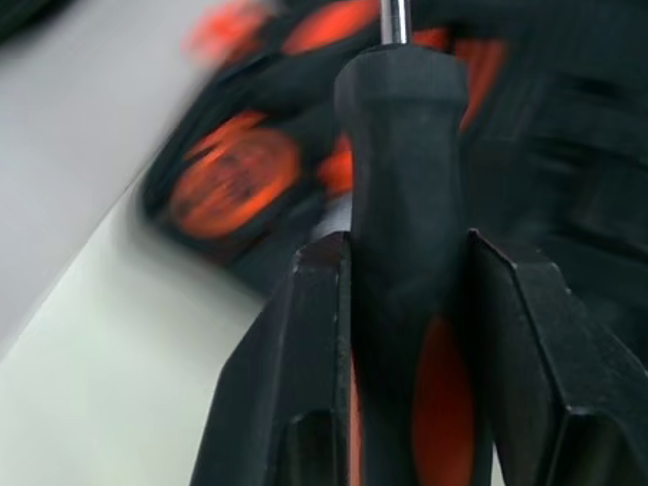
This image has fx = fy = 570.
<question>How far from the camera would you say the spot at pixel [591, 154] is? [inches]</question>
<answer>Close to 8.1 in.</answer>
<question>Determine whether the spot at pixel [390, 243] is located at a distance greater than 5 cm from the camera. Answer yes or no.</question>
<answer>Yes.</answer>
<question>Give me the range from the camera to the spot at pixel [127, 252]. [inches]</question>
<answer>Its depth is about 10.6 in.</answer>
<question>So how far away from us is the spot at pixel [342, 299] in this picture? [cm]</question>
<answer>I'd estimate 7.4 cm.</answer>
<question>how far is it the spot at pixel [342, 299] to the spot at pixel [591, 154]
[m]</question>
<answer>approx 0.171 m</answer>
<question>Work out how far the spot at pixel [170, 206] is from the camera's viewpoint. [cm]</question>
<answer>Roughly 24.8 cm from the viewpoint.</answer>
